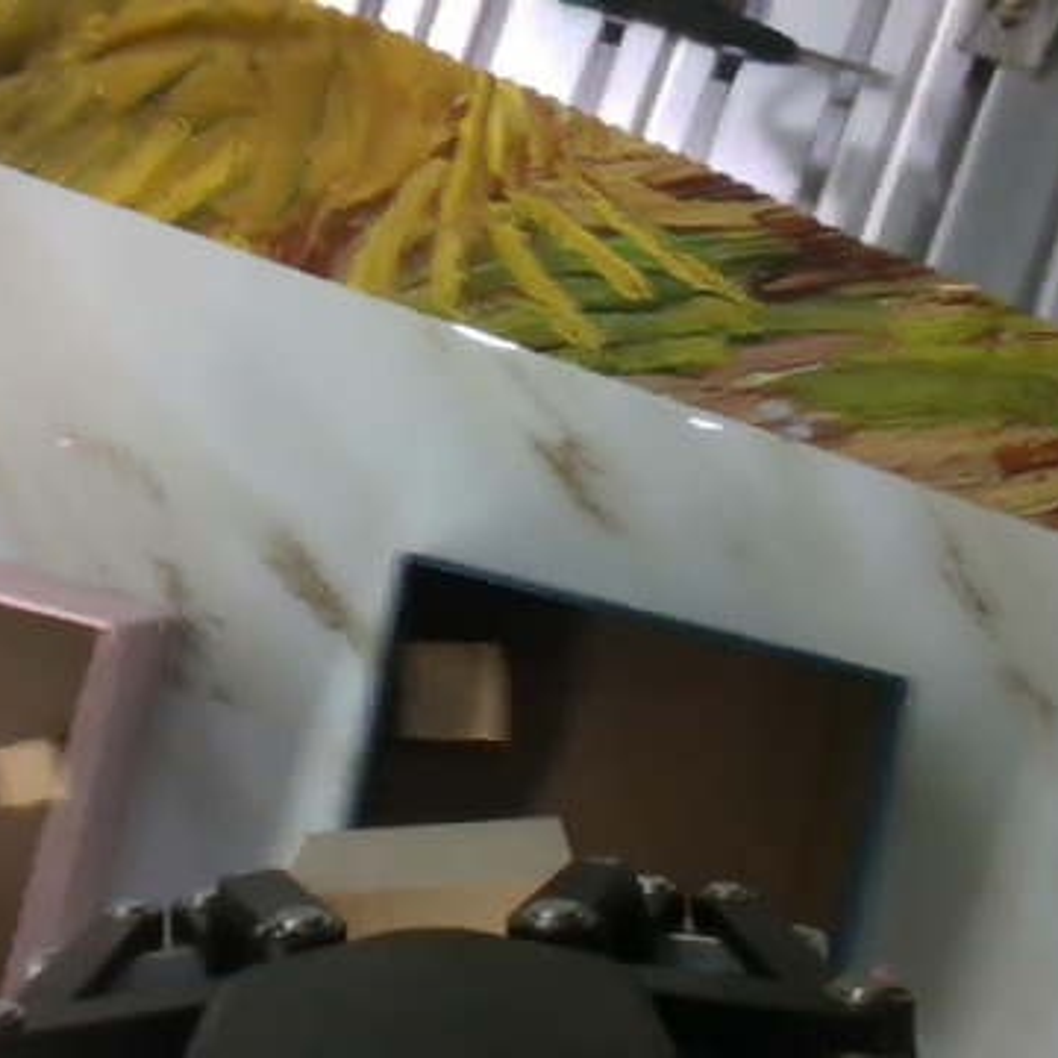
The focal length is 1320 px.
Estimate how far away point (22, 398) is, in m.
0.449
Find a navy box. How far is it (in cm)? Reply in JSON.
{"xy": [697, 739], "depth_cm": 43.7}
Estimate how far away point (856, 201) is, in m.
0.444
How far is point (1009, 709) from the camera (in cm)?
43.6
